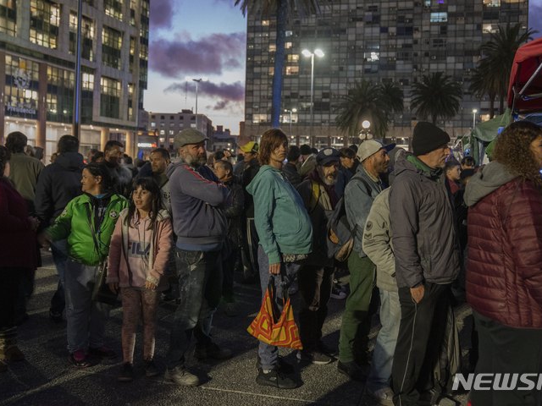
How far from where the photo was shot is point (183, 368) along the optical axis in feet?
14.9

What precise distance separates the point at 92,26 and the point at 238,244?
53811 mm

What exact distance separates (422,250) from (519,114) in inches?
156

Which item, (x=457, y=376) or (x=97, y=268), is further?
(x=97, y=268)

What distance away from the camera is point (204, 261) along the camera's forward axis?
4.51 meters

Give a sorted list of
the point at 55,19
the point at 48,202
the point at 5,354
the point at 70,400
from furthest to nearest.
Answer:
the point at 55,19 → the point at 48,202 → the point at 5,354 → the point at 70,400

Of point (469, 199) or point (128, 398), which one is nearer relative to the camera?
point (469, 199)

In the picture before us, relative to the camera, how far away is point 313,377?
473 centimetres

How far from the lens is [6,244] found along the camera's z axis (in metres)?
4.68

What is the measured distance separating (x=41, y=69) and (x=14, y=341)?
50893 mm

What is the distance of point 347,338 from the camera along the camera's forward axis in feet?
15.8

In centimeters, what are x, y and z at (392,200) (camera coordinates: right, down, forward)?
(89, -2, 378)

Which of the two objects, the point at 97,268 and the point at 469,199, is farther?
the point at 97,268

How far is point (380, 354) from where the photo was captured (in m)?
4.27

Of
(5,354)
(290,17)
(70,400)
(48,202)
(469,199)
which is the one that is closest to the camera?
(469,199)

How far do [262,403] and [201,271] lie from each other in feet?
3.95

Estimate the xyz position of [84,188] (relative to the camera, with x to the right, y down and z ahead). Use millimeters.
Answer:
(-1778, -141, 4914)

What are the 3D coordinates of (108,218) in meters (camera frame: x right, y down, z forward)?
(-1.55, 0.15, 4.94)

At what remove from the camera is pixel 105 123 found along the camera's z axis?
190ft

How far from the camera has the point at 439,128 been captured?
3.91 metres

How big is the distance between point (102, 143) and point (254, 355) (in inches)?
2305

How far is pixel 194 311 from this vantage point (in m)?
4.52

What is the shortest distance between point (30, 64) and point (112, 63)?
12.2 meters
